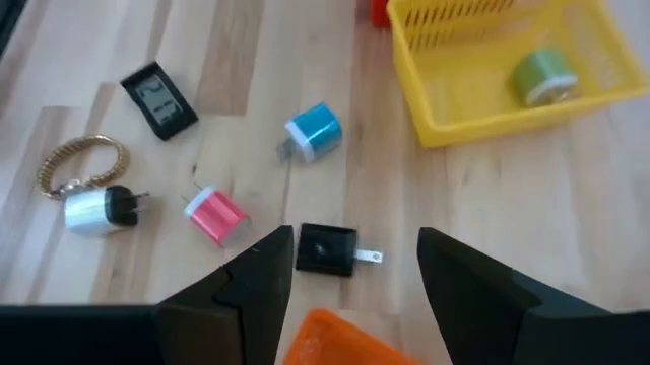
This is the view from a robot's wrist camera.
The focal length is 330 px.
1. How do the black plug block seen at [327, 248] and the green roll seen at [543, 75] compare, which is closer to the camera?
black plug block
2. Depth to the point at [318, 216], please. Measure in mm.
249
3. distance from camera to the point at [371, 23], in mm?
305
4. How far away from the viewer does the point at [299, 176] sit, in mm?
259
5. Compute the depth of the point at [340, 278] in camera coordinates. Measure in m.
0.235
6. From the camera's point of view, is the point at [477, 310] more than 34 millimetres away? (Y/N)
Y.
